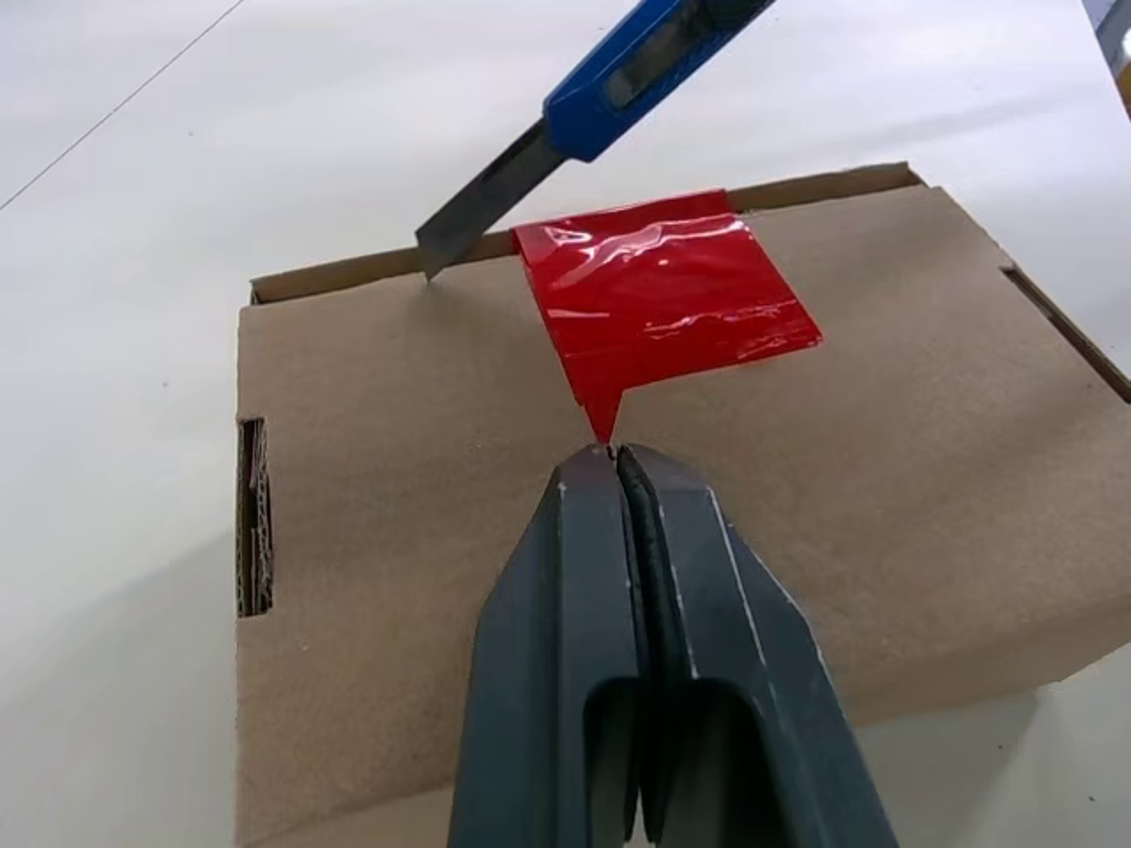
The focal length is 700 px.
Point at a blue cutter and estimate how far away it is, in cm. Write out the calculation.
Location: (665, 36)
Edges: (556, 89), (607, 147)
Size in the image = sqrt((607 - 556)^2 + (147 - 89)^2) = 77 px
Real size ≈ 1.3 cm
Depth = focal length * real size / size in the image = 700 * 1.3 / 77 = 11.8 cm
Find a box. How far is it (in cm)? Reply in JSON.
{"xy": [925, 469], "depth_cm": 10.5}
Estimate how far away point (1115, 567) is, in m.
0.094
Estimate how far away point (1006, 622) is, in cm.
8.9
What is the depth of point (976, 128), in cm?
24.7
